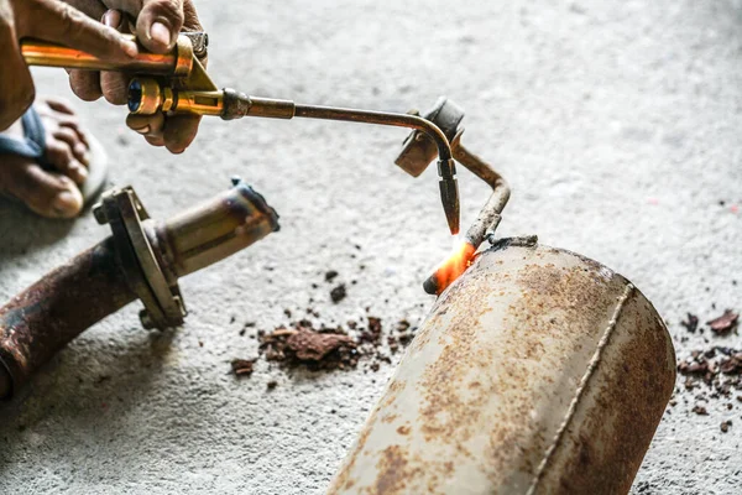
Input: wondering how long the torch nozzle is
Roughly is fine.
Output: Around 63 mm, longest side.
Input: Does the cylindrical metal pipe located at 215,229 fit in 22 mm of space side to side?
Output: no
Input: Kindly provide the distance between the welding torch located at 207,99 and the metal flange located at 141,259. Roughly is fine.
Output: approx 213 mm
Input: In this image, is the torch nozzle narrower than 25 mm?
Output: yes
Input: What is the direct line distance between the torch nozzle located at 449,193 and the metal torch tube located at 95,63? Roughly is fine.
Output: Looks like 311 mm.
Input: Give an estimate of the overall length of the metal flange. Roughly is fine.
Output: About 135 mm, I think.
